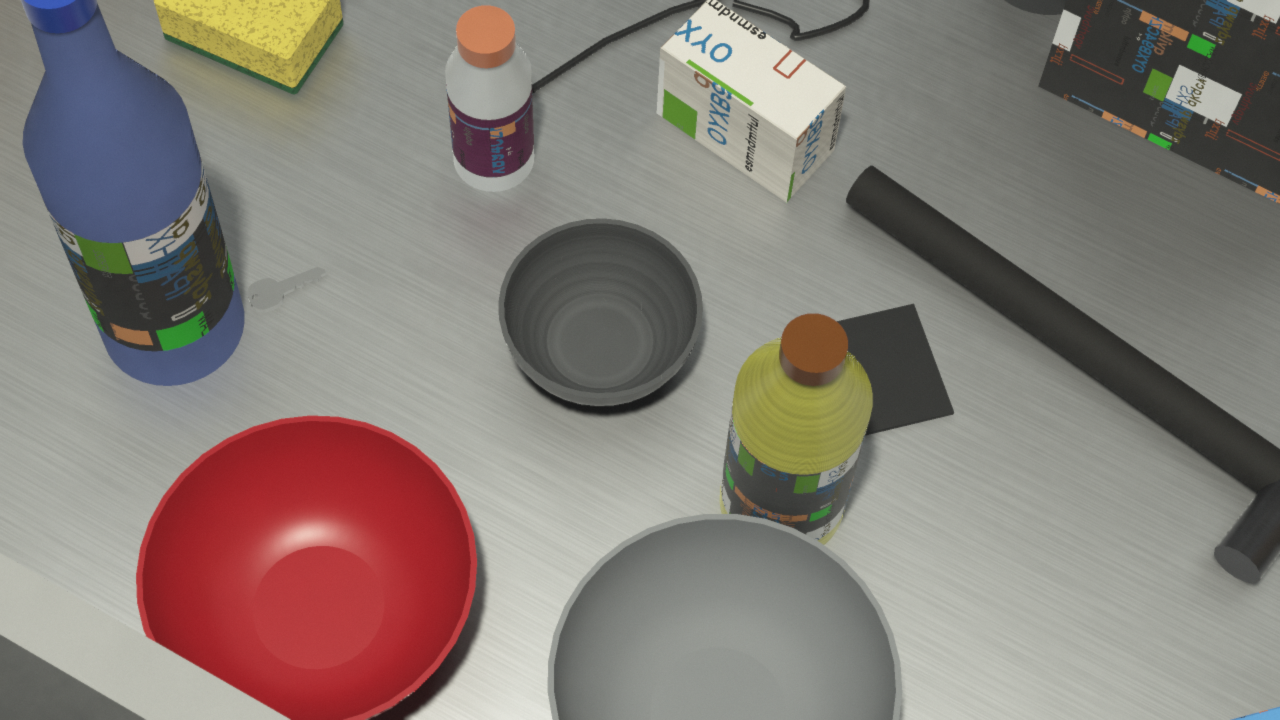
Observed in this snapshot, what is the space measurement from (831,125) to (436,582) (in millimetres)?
334

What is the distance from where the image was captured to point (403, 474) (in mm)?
1090

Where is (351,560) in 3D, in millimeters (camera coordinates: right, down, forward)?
(-146, 102, 1103)

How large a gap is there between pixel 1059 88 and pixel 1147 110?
0.176 feet

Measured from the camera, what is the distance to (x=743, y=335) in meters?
1.172

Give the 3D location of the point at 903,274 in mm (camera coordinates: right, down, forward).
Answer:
(144, -47, 1192)

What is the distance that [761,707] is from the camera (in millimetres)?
1073

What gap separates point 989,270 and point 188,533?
1.445 feet

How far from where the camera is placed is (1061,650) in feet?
3.593

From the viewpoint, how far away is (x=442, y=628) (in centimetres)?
106.2

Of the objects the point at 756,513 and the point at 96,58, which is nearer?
the point at 96,58

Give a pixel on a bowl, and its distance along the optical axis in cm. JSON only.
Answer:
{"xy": [600, 311], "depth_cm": 117.2}

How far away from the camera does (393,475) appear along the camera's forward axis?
1.094m

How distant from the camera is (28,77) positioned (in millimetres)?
1236

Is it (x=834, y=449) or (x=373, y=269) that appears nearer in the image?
(x=834, y=449)

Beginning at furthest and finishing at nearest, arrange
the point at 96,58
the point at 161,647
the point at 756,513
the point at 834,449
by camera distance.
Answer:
the point at 756,513 → the point at 834,449 → the point at 96,58 → the point at 161,647

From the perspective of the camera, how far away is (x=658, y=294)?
1166 millimetres

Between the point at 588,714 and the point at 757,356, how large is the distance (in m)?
0.193
